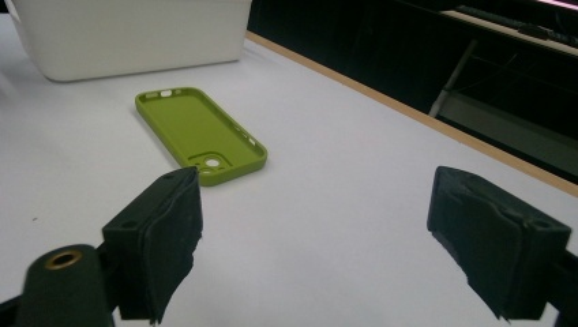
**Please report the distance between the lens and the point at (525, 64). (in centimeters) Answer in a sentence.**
Along the camera's viewing axis, the point at (525, 64) is 148.6 centimeters out.

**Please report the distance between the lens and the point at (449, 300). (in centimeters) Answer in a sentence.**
Along the camera's viewing axis, the point at (449, 300) is 20.5 centimeters out.

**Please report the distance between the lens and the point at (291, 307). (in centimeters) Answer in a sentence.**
Along the camera's viewing axis, the point at (291, 307) is 18.0 centimeters out.

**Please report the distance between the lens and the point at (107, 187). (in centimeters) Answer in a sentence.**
Along the camera's viewing axis, the point at (107, 187) is 22.4 centimeters out.

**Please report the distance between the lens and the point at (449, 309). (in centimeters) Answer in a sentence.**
Along the camera's viewing axis, the point at (449, 309) is 20.0 centimeters out.

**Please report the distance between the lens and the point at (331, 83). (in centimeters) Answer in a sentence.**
Along the camera's viewing axis, the point at (331, 83) is 48.8 centimeters out.

